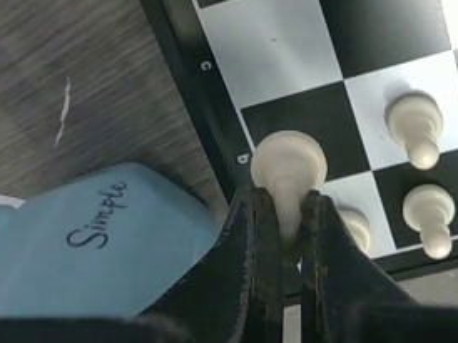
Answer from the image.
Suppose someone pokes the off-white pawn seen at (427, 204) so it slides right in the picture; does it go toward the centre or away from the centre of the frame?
Away from the centre.
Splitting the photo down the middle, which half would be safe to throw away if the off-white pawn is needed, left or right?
Left.
